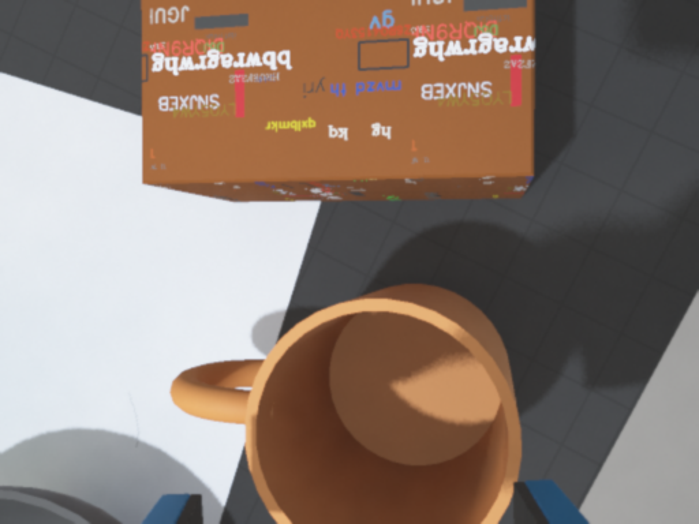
closer one? the mug at (374, 412) / the box at (339, 98)
A. the box B. the mug
A

Calculate the distance from the mug at (374, 412) to the box at (339, 98).
A. 17.5 centimetres B. 12.5 centimetres
B

What's the distance from my viewpoint to point (64, 26)?
A. 29.0 centimetres B. 13.9 centimetres
A

How far into the scene is point (561, 243), counting from the camera?
A. 17.9 centimetres B. 25.2 centimetres
B

Depth estimate for point (657, 410), please.
A. 112.8 centimetres B. 25.5 centimetres C. 12.1 centimetres D. 53.7 centimetres
A

Camera distance of point (344, 150)?
A. 6.7 centimetres B. 11.3 centimetres C. 19.0 centimetres D. 4.0 centimetres
C

